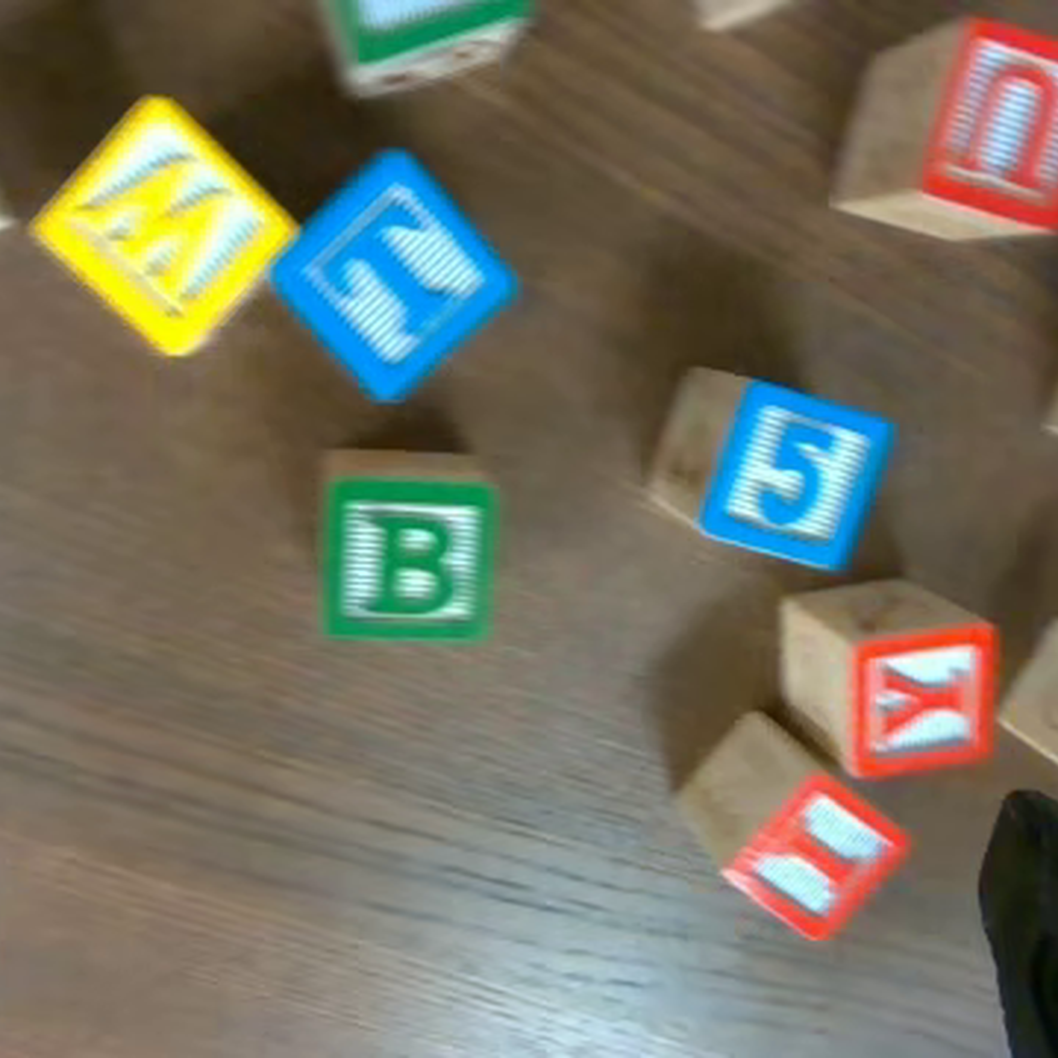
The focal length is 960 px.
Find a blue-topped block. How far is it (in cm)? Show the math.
Position in the image: (398, 280)
Opposite edges: (328, 207), (454, 346)
Span in pixels = sqrt((454 - 328)**2 + (346 - 207)**2) = 188 px
Real span ~ 3.1 cm
Depth = focal length * real span / span in pixels = 960 * 3.1 / 188 = 15.8 cm
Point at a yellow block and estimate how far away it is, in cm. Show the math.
Position in the image: (163, 221)
Opposite edges: (91, 158), (242, 294)
Span in pixels = sqrt((242 - 91)**2 + (294 - 158)**2) = 203 px
Real span ~ 3.1 cm
Depth = focal length * real span / span in pixels = 960 * 3.1 / 203 = 14.7 cm
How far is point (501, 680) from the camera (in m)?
0.213
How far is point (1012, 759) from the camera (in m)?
0.233
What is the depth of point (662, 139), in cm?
18.9
